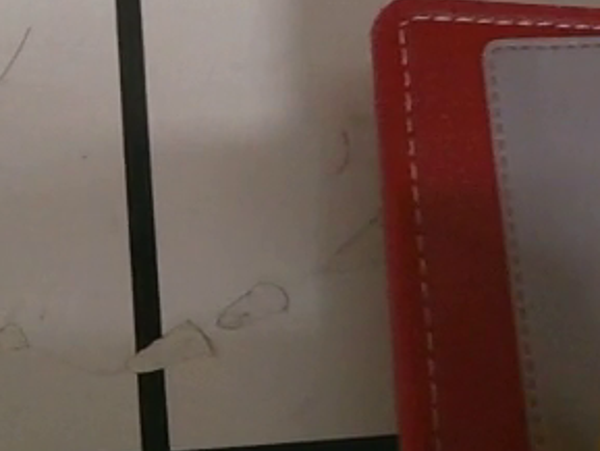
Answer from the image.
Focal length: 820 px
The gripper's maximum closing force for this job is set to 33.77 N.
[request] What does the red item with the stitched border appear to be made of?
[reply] Leather or a leather-like material
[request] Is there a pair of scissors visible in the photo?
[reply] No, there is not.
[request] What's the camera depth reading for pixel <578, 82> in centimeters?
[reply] 11.6 cm
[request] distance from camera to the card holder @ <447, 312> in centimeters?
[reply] 11.1 cm
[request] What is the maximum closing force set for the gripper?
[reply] 33.77 N
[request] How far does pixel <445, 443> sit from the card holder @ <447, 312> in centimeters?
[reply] 1.7 cm
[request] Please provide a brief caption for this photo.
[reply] Red stitched item on a worn, pale surface with black lines
